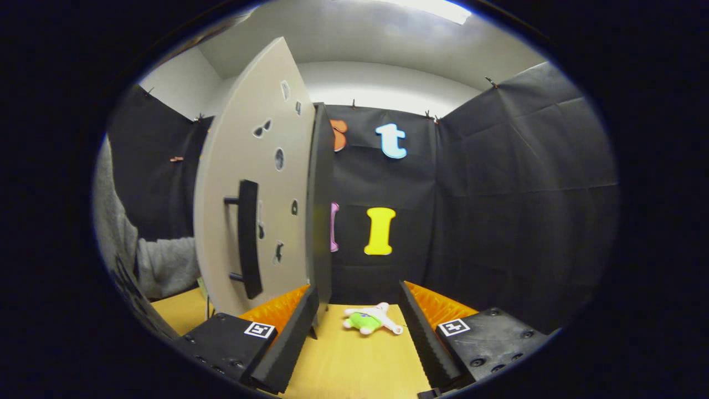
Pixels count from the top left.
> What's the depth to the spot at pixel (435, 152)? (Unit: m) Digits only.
0.958
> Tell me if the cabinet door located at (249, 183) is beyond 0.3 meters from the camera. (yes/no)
no
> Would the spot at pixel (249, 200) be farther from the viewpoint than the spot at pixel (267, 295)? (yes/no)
no
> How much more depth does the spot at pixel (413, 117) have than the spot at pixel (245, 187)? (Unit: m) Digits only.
0.838
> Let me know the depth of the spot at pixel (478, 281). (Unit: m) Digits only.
0.570
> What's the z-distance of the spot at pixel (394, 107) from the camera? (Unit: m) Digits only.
1.006
